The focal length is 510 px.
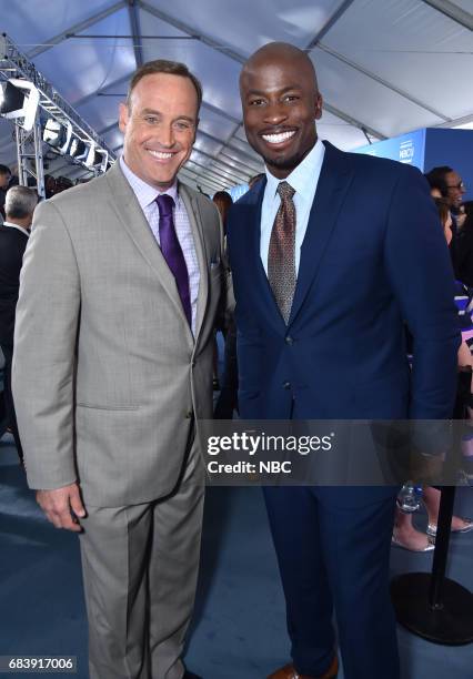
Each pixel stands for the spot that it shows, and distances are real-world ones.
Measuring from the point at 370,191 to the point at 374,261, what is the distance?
0.18m

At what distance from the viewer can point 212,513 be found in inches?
122

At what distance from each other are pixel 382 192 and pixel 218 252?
0.66 meters

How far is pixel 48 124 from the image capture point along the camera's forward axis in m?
10.6

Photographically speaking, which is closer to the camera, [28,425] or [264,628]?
[28,425]

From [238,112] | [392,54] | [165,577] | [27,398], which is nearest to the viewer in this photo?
[27,398]

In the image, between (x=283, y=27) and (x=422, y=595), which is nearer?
(x=422, y=595)

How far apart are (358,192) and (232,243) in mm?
435

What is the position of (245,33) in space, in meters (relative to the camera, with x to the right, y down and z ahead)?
(0.17, -5.40, 8.98)

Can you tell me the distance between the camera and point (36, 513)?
10.1 feet

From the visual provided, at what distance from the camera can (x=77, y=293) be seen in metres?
1.34

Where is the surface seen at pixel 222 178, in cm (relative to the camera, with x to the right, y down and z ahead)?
(-79, -924, 2908)

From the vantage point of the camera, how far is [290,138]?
138 centimetres

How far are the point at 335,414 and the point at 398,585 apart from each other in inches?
56.2

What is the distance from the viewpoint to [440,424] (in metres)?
1.33

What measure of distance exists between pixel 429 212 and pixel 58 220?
37.1 inches

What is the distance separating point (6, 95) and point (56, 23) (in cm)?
232

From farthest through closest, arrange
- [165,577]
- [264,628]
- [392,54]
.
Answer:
[392,54] > [264,628] > [165,577]

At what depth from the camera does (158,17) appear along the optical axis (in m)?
9.78

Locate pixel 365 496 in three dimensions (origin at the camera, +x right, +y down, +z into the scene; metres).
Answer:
(0.36, 0.43, 1.40)

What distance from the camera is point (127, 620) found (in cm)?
158

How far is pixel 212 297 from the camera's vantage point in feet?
5.26

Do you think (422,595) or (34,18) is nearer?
(422,595)
